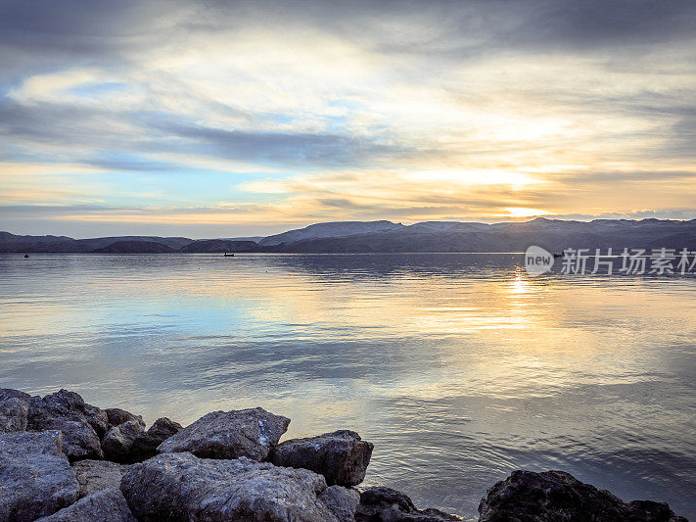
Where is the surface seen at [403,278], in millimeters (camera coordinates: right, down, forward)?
(5005, 1595, 48226)

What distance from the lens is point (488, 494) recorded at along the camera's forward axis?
18.1 ft

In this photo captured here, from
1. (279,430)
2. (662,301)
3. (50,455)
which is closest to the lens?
(50,455)

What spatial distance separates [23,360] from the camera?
46.6 feet

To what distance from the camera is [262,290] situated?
116 feet

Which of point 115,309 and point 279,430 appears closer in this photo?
point 279,430

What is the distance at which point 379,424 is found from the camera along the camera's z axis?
910cm

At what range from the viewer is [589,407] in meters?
9.89

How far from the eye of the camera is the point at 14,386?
11.8 meters

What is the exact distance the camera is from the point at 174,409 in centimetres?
1016

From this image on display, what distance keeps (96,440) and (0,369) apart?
26.1ft

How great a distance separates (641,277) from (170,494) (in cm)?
5400

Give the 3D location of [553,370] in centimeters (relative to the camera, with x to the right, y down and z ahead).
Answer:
(488, 261, 1277)

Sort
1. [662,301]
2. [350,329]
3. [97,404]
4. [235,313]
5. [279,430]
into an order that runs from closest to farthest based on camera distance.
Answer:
[279,430], [97,404], [350,329], [235,313], [662,301]

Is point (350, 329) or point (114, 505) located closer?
point (114, 505)

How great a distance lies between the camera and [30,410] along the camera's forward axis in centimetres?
803

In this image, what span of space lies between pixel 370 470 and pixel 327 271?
54580mm

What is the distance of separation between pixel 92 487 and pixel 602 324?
18721 millimetres

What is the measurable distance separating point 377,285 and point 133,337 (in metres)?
23.5

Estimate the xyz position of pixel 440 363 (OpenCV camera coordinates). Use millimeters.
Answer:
(2312, 2557, 13371)

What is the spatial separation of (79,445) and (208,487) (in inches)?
127

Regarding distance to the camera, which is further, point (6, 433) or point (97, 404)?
point (97, 404)

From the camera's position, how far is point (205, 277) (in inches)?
2063
